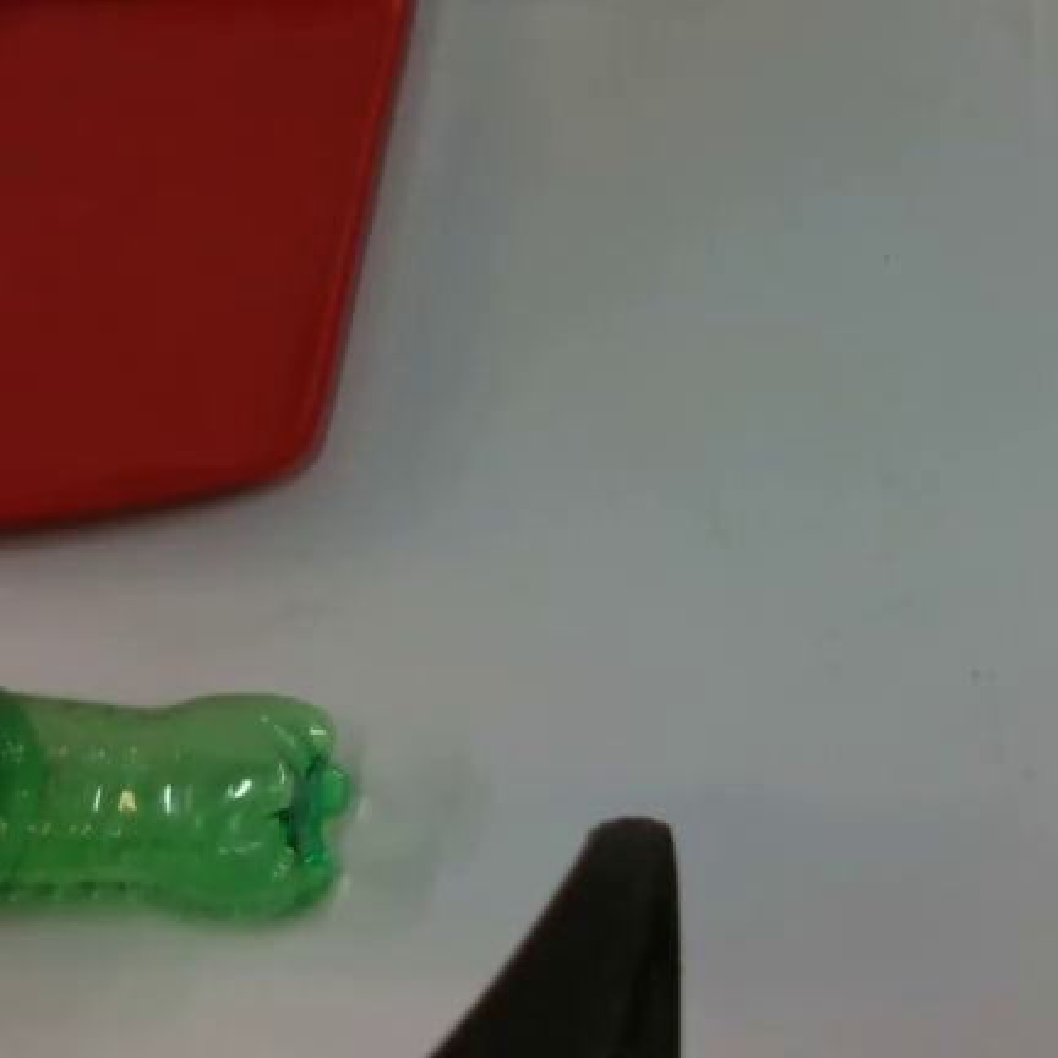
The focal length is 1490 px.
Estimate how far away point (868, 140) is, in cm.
63.4
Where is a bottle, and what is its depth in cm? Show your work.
Position in the image: (192, 806)
Endpoints: (151, 905), (156, 709)
Size in the image = sqrt((156 - 151)^2 + (905 - 709)^2) = 196 px
Actual size: about 5.3 cm
Depth = focal length * actual size / size in the image = 1490 * 5.3 / 196 = 40.3 cm
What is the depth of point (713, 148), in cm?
63.6
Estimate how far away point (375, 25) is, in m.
0.703
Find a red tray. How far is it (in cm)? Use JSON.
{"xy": [182, 72], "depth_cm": 68.9}
